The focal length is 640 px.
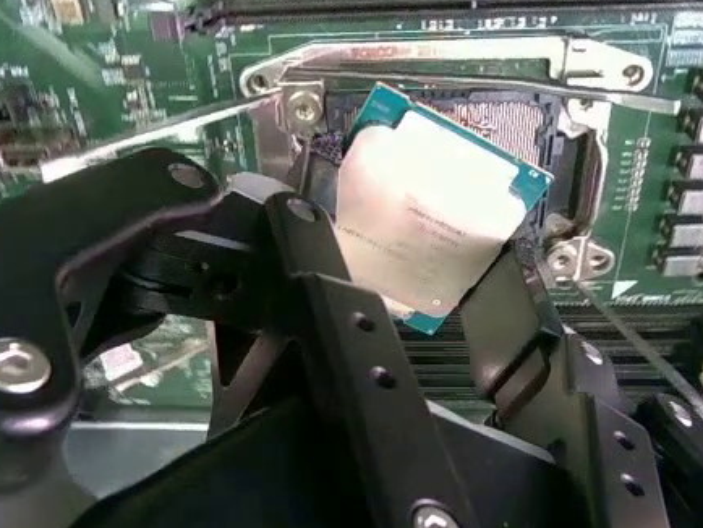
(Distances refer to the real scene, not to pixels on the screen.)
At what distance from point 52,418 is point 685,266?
0.561 ft

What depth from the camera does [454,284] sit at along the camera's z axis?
155 mm

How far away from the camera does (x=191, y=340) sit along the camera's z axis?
0.217 meters

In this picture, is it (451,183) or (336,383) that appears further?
(451,183)

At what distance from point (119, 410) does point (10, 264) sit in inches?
6.99

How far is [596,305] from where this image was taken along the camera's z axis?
17.9 centimetres

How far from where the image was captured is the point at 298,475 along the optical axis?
0.230ft

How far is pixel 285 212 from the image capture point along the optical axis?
112mm

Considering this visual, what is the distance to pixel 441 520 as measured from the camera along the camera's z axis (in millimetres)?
64

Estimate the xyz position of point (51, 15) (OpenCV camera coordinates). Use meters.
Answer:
(-0.075, -0.062, 0.159)

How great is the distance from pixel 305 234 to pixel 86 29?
0.313 ft

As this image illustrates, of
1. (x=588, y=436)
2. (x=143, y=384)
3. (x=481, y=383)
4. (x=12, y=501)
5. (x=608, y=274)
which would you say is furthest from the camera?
(x=143, y=384)

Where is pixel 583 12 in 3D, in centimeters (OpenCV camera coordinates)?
(5.5, -5.9, 14.8)

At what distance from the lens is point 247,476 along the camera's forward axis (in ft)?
0.221

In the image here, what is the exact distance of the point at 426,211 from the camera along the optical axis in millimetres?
147

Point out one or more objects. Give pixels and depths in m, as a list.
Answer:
- cpu [434, 203]: 0.146 m

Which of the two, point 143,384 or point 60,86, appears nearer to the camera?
point 60,86

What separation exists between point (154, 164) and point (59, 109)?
0.086 metres
